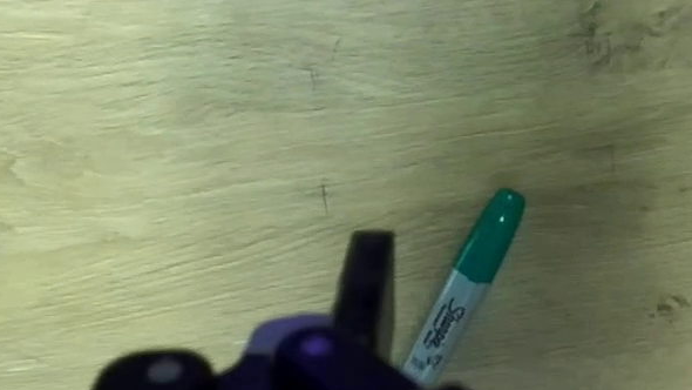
Pixel (244,166) is at a depth of 46 cm.
Pixel (391,91) appears at a camera distance of 45 cm.
Looking through the camera, pixel (104,13) is about 44 cm away.
The camera is separated from pixel (66,375) by 51 cm.
Pixel (616,165) sits 46 cm from the camera.
